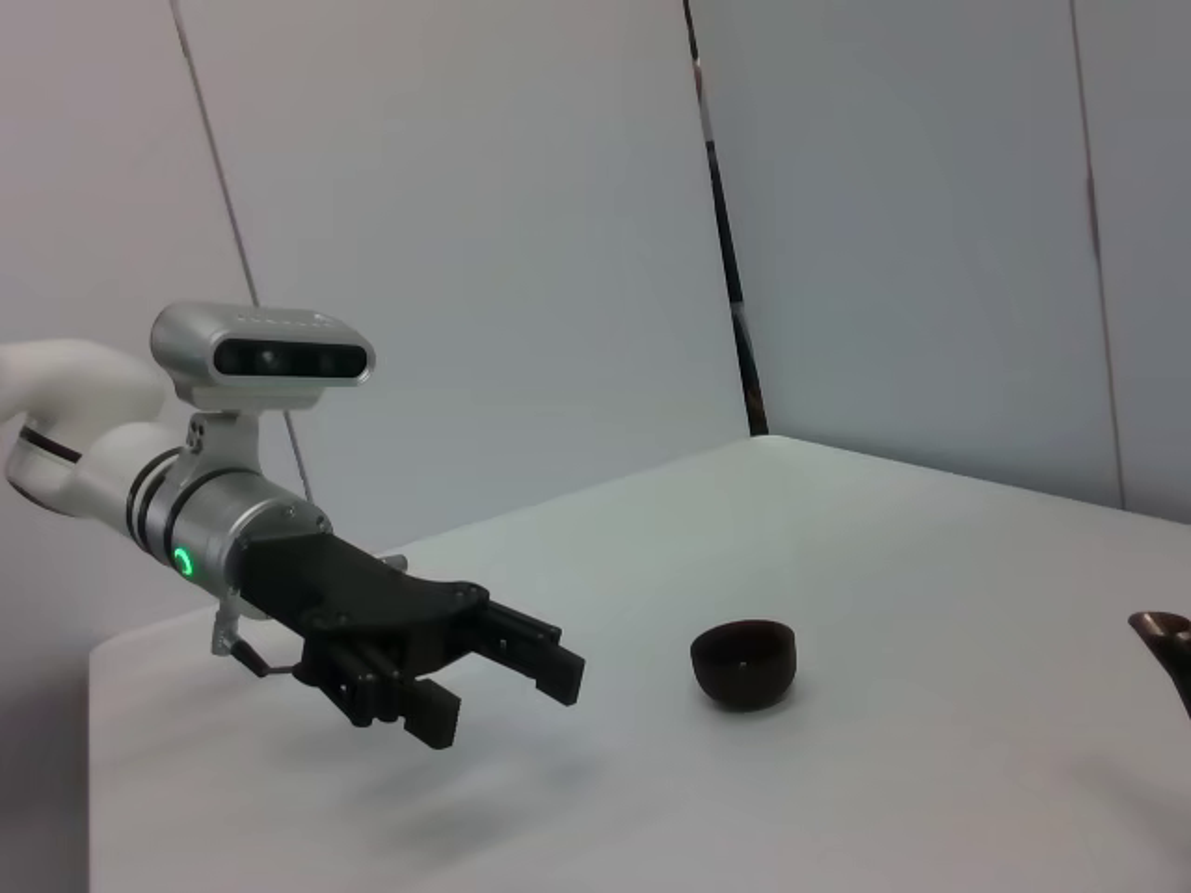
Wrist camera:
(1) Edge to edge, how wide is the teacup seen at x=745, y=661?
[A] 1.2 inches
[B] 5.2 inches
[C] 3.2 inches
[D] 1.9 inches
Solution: D
